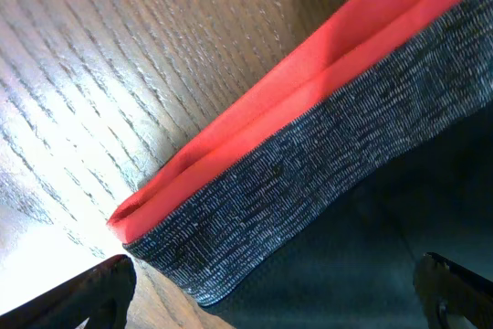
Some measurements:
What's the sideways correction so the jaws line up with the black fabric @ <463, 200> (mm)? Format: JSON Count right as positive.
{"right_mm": 88}
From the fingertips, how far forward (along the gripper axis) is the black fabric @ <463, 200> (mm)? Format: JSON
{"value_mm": 46}
